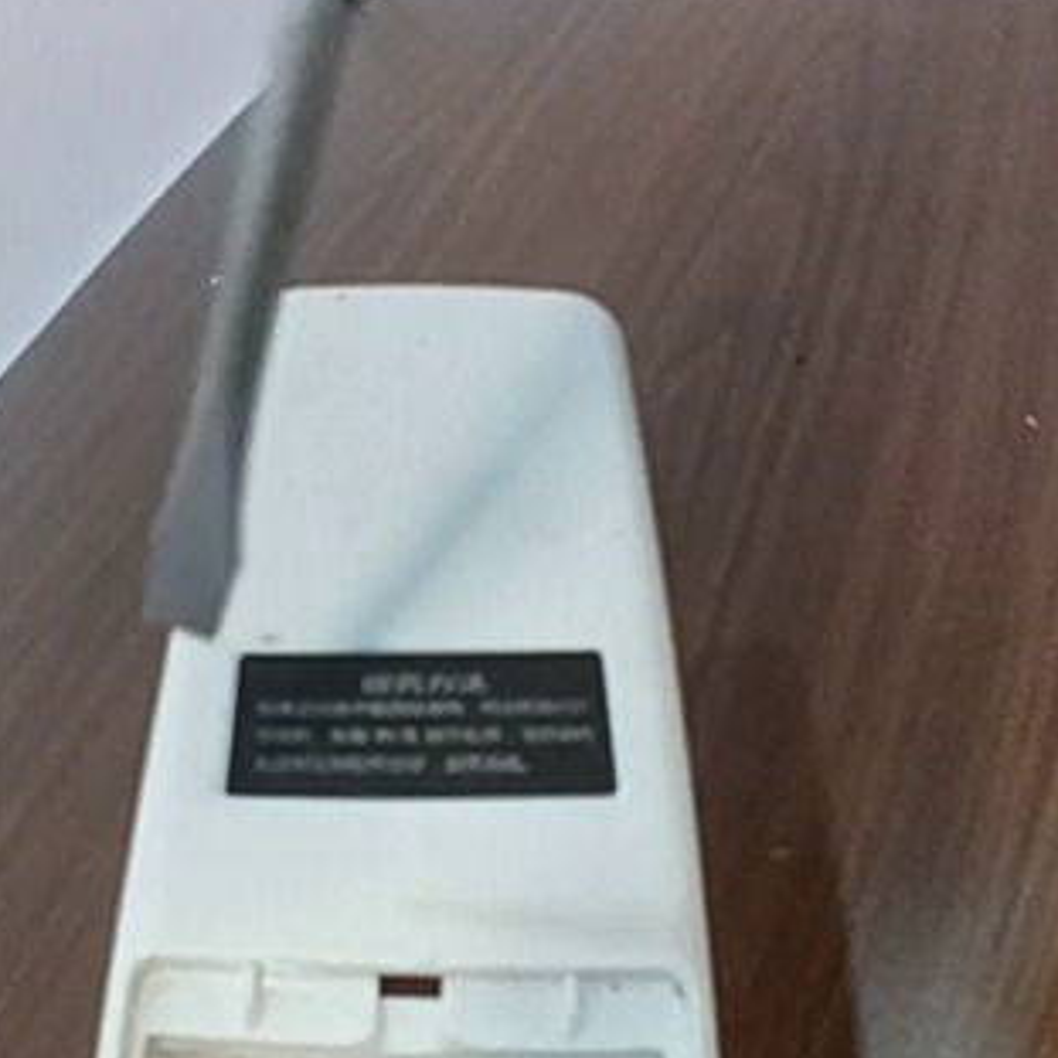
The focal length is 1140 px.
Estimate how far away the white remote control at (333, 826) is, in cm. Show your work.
Actual size ≈ 5.3 cm
Edges: (134, 826), (695, 826)
Size in pixels = 695 - 134 = 561 px
Depth = focal length * actual size / size in pixels = 1140 * 5.3 / 561 = 10.8 cm
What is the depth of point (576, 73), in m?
0.406
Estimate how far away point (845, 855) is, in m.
0.156
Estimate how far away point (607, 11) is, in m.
0.437
